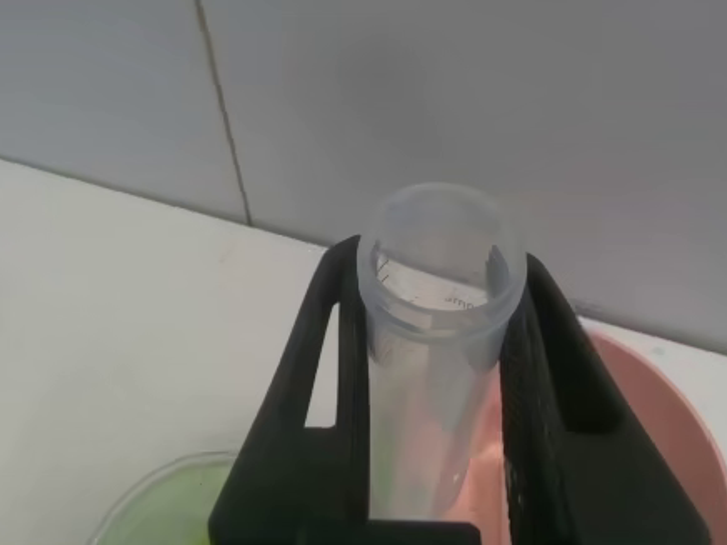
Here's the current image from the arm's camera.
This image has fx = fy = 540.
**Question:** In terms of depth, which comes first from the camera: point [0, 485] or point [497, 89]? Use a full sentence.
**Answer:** Of point [0, 485] and point [497, 89], the shallower in depth is point [497, 89].

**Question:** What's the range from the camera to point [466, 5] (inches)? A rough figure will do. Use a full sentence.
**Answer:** The depth of point [466, 5] is 9in.

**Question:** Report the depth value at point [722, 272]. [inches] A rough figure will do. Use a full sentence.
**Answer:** From the lens, point [722, 272] is about 11in away.

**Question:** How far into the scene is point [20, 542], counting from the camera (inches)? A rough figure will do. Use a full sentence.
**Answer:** Point [20, 542] lies at roughly 11in from the camera.

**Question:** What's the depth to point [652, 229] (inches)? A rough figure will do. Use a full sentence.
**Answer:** In camera coordinates, point [652, 229] has a depth of 11in.

